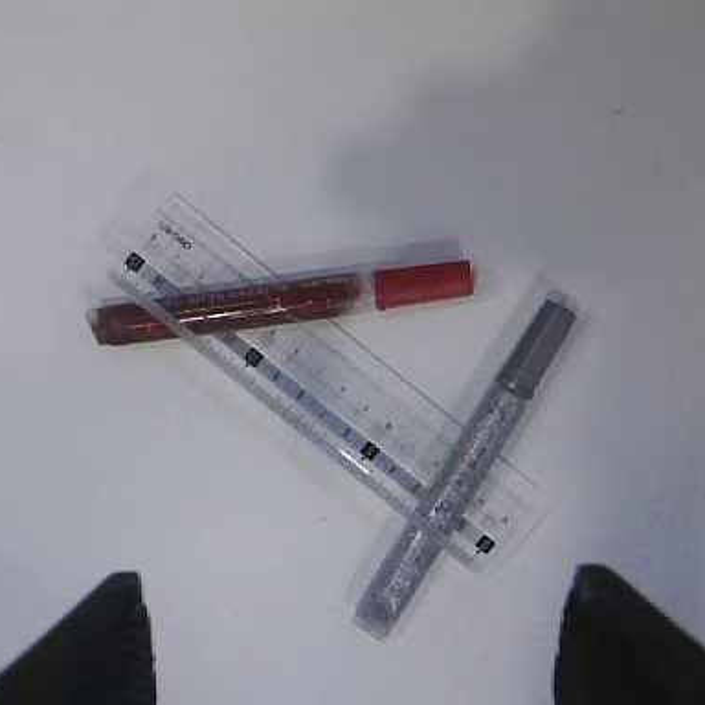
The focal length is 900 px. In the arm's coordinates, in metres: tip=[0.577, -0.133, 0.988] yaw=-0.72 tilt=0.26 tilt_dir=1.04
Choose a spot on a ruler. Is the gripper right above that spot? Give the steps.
Ruler: pixel (353, 408)
Going straight down, the gripper lands at: (367, 388)
Gap right in the picture ~ -0.005 m
Gap up in the picture ~ -0.007 m
Picture right, in the arm's axes = (cos(yaw), sin(yaw)) = (cos(-0.72), sin(-0.72)) = (0.752, -0.659)
Picture up, in the arm's axes = (-sin(yaw), cos(yaw)) = (0.659, 0.752)
Move = gap right * picture right + gap up * picture up = -0.005 * (0.752, -0.659) + (-0.007) * (0.659, 0.752) = (-0.008, -0.002) m
Target = tip + move = (0.577, -0.133) + (-0.008, -0.002) = (0.569, -0.135) m
Distance to move = sqrt((-0.008)**2 + (-0.002)**2) = 0.008 m
Lined up (within 0.02 m)? 0.008 < 0.02, so yes
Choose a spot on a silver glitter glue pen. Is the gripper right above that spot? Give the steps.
Silver glitter glue pen: pixel (402, 570)
Going straight down, the gripper lands at: (367, 388)
Gap right in the picture ~ 0.012 m
Gap up in the picture ~ -0.061 m
Picture right, in the arm's axes = (cos(yaw), sin(yaw)) = (cos(-0.72), sin(-0.72)) = (0.752, -0.659)
Picture up, in the arm's axes = (-sin(yaw), cos(yaw)) = (0.659, 0.752)
Move = gap right * picture right + gap up * picture up = 0.012 * (0.752, -0.659) + (-0.061) * (0.659, 0.752) = (-0.031, -0.054) m
Target = tip + move = (0.577, -0.133) + (-0.031, -0.054) = (0.546, -0.187) m
Distance to move = sqrt((-0.031)**2 + (-0.054)**2) = 0.062 m
Lined up (within 0.02 m)? 0.062 >= 0.02, so no
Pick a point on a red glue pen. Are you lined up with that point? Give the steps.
Red glue pen: pixel (329, 294)
Going straight down, the gripper lands at: (367, 388)
Gap right in the picture ~ -0.012 m
Gap up in the picture ~ 0.032 m
Picture right, in the arm's axes = (cos(yaw), sin(yaw)) = (cos(-0.72), sin(-0.72)) = (0.752, -0.659)
Picture up, in the arm's axes = (-sin(yaw), cos(yaw)) = (0.659, 0.752)
Move = gap right * picture right + gap up * picture up = -0.012 * (0.752, -0.659) + 0.032 * (0.659, 0.752) = (0.012, 0.032) m
Target = tip + move = (0.577, -0.133) + (0.012, 0.032) = (0.589, -0.101) m
Distance to move = sqrt(0.012**2 + 0.032**2) = 0.034 m
Lined up (within 0.02 m)? 0.034 >= 0.02, so no
